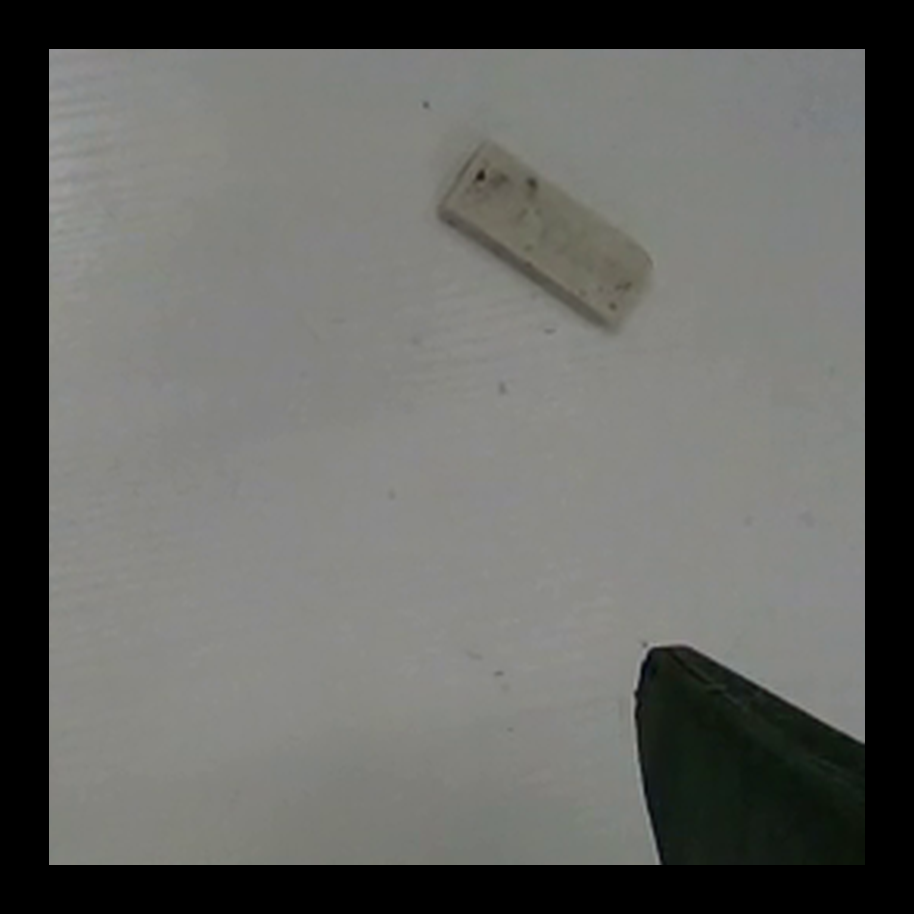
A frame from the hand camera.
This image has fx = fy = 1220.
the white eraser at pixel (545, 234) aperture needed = 0.022m.
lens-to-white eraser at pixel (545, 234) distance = 0.304m.
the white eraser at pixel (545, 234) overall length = 0.055m.
